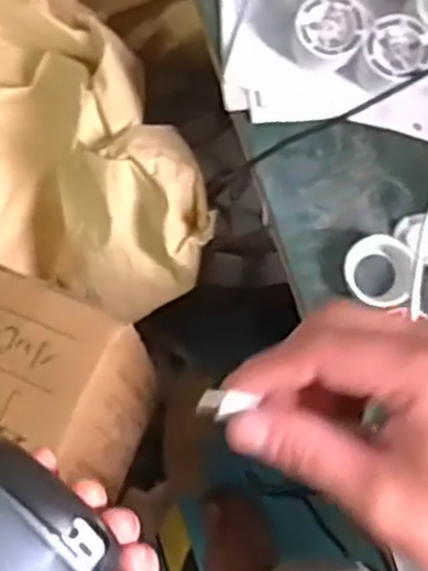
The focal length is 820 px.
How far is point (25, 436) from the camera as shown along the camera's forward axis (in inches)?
28.94

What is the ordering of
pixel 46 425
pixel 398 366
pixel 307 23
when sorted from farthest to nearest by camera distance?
pixel 46 425 > pixel 307 23 > pixel 398 366

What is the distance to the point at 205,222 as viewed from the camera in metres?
0.74

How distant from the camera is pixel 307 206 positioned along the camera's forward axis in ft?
2.20

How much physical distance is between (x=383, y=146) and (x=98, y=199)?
0.890ft

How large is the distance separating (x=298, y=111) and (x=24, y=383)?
349 millimetres

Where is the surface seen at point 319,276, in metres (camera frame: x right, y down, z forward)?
(0.083, -0.008, 0.659)

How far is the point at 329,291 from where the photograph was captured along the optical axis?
0.66 metres

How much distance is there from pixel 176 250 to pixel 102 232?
0.09 metres

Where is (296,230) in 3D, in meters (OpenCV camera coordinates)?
(0.066, -0.044, 0.660)

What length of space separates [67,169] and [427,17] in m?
0.36

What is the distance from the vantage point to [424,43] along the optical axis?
0.64 metres

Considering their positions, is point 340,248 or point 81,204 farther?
point 81,204

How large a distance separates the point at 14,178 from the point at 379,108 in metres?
0.41

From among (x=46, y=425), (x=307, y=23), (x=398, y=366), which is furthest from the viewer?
(x=46, y=425)

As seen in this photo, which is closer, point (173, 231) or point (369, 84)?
point (369, 84)

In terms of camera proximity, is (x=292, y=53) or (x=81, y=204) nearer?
(x=292, y=53)

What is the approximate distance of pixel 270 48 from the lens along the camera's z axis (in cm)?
67.3

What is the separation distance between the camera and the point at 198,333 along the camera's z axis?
39.99 inches

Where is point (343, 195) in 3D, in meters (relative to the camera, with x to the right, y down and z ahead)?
(0.105, -0.074, 0.670)

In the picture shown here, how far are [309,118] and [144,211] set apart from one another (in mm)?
192

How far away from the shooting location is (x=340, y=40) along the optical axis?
0.64 m

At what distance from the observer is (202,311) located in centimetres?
101.3
